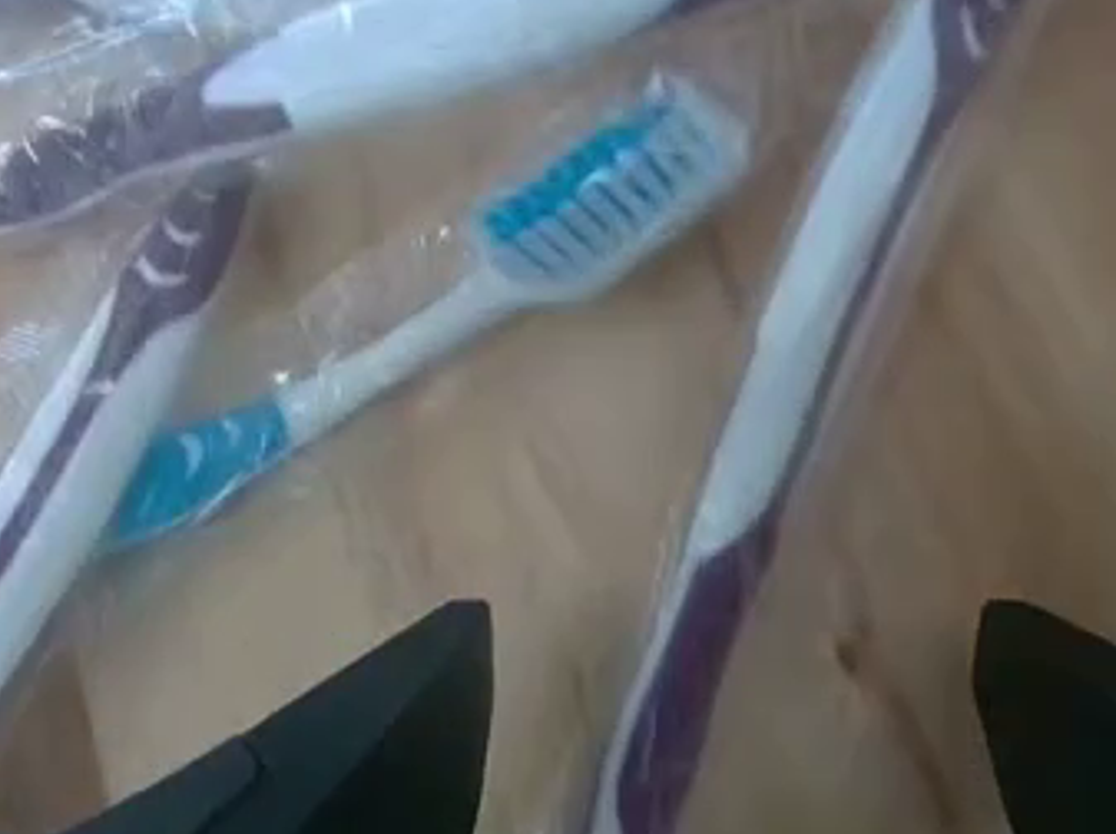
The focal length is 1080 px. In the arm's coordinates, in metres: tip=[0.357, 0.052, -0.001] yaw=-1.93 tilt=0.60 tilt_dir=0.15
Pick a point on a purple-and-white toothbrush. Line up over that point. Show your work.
Purple-and-white toothbrush: pixel (822, 365)
Where the gripper would land: (755, 630)
Offset right in the image ≈ 0.008 m
Offset up in the image ≈ 0.028 m
Image right, in the arm's axes = (cos(yaw), sin(yaw)) = (cos(-1.93), sin(-1.93)) = (-0.352, -0.936)
Image up, in the arm's axes = (-sin(yaw), cos(yaw)) = (0.936, -0.352)
Move = offset right × image right + offset up × image up = 0.008 × (-0.352, -0.936) + 0.028 × (0.936, -0.352) = (0.023, -0.017) m
Target = tip + move = (0.357, 0.052) + (0.023, -0.017) = (0.380, 0.035) m
Distance to move = √(0.023² + (-0.017)²) = 0.029 m
Lined up already (within 0.02 m)? 0.029 ≥ 0.02, so no
